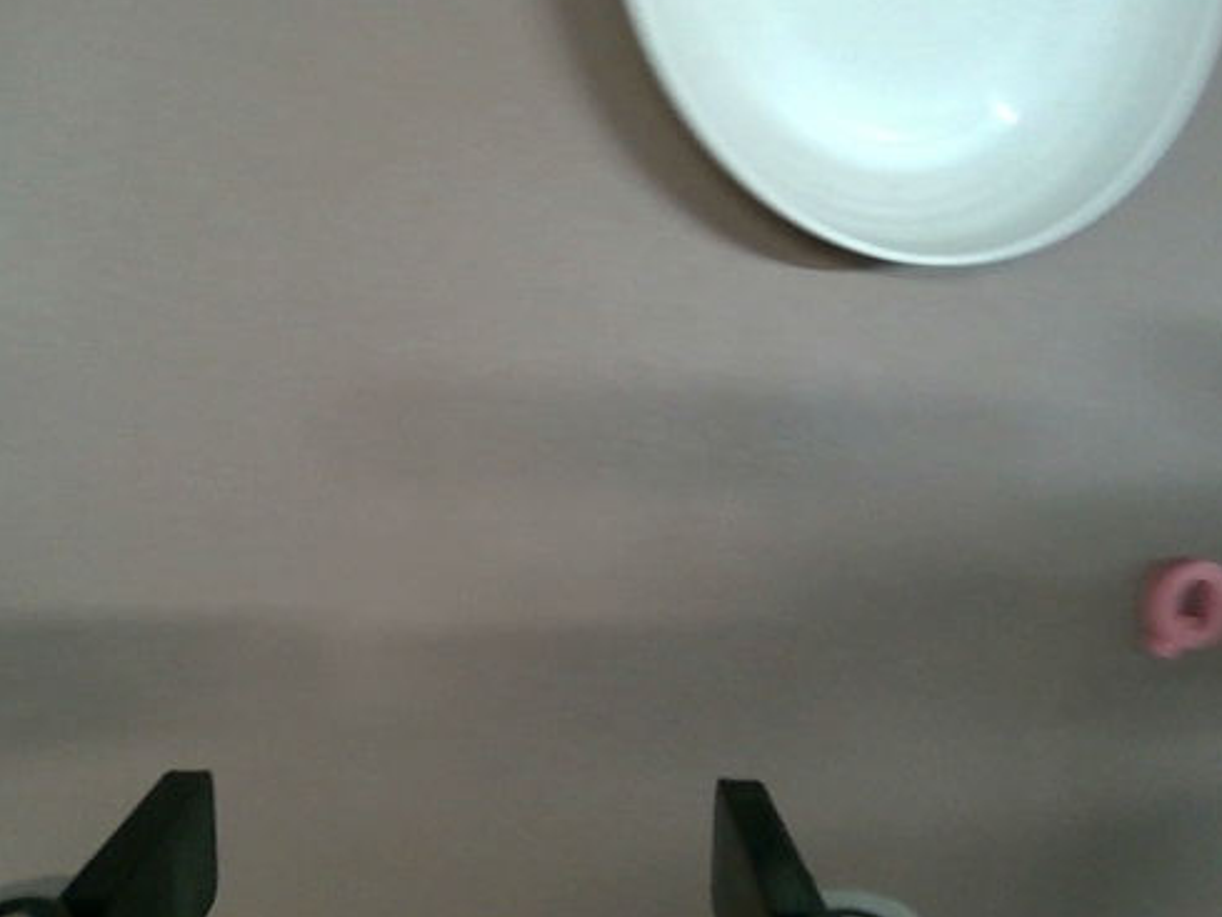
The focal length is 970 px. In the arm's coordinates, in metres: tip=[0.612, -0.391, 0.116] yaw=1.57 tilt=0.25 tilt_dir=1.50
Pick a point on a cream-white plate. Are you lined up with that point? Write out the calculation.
Cream-white plate: pixel (943, 58)
Going straight down, the gripper lands at: (385, 644)
Offset right in the image ≈ 0.176 m
Offset up in the image ≈ 0.172 m
Image right, in the arm's axes = (cos(yaw), sin(yaw)) = (cos(1.57), sin(1.57)) = (0.001, 1.000)
Image up, in the arm's axes = (-sin(yaw), cos(yaw)) = (-1.000, 0.001)
Move = offset right · image right + offset up · image up = 0.176 · (0.001, 1.000) + 0.172 · (-1.000, 0.001) = (-0.172, 0.176) m
Goal = tip + move = (0.612, -0.391) + (-0.172, 0.176) = (0.440, -0.215) m
Distance to move = √((-0.172)² + 0.176²) = 0.246 m
Lined up (within 0.02 m)? 0.246 ≥ 0.02, so no
